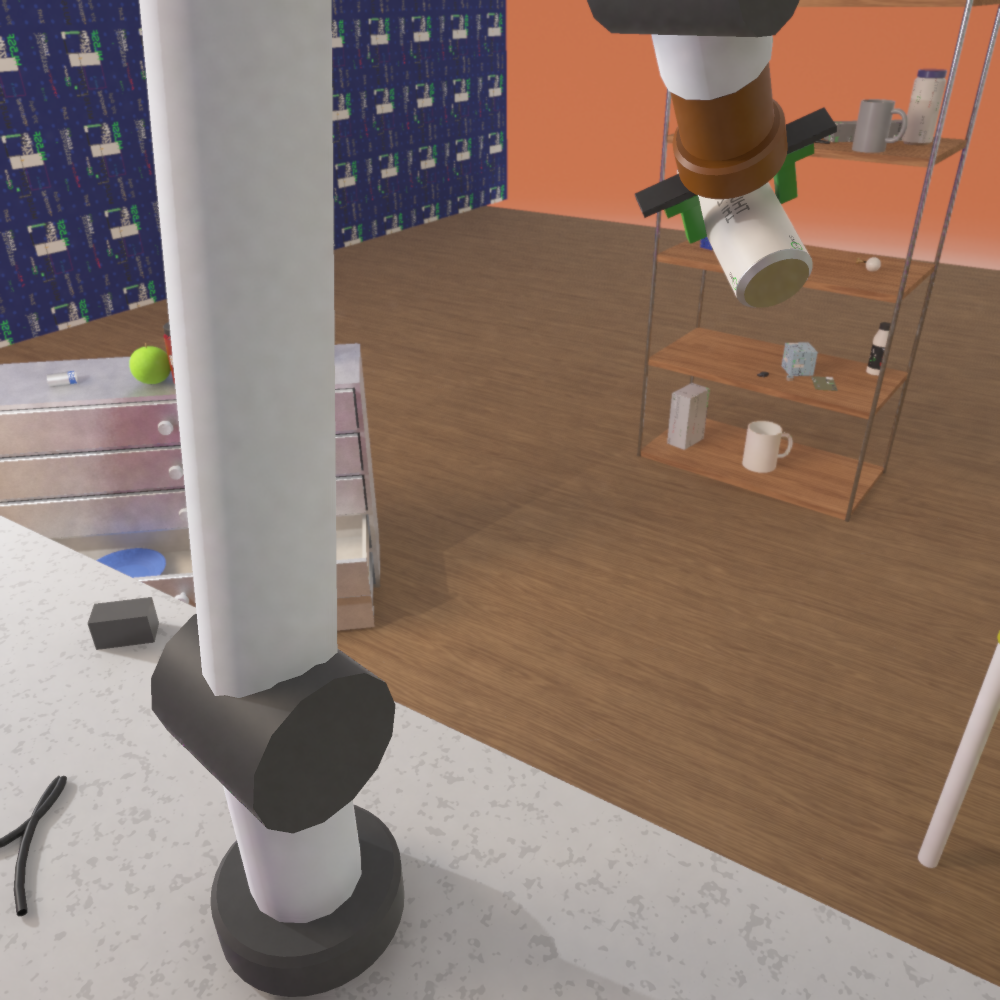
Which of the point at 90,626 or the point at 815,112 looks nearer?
the point at 815,112

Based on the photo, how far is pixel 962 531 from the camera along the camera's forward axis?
2.104m

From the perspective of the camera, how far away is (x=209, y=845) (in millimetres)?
552

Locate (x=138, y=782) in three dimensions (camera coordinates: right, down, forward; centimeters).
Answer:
(-25.3, 19.8, 59.6)

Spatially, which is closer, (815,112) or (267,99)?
(267,99)

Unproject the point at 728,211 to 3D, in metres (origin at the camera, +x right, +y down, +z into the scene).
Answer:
(0.157, -0.199, 0.586)

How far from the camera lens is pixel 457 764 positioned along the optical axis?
60.7 cm

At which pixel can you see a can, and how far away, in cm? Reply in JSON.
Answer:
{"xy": [757, 247], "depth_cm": 56.3}

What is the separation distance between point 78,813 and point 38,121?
3343 millimetres

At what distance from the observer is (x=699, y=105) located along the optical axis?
1.622 feet

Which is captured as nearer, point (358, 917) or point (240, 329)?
point (240, 329)

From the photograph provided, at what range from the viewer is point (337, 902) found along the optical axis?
1.553 ft

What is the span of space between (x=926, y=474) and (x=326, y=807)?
232.3 centimetres

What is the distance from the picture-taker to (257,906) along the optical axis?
18.76 inches

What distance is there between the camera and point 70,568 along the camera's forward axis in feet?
2.689

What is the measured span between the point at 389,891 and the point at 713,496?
1.900m

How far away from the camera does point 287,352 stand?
1.058 ft

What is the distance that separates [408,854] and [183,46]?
463 millimetres
